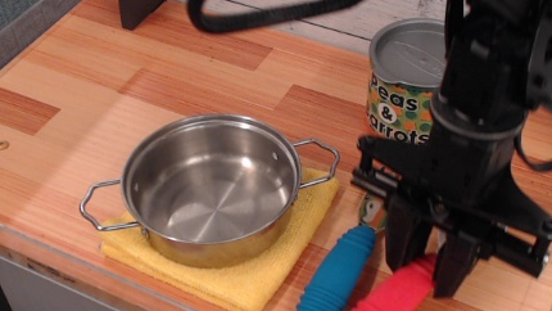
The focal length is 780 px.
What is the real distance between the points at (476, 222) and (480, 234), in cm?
0.6
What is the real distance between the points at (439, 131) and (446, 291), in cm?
9.1
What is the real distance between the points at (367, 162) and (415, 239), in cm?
4.6
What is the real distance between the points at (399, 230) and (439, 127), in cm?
7.2
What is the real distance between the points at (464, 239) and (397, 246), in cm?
4.0
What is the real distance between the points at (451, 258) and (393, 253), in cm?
3.4
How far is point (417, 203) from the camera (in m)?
0.377
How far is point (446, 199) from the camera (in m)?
0.354
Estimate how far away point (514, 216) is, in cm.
34.9
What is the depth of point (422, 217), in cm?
38.1
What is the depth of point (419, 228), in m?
0.386
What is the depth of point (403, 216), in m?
0.375
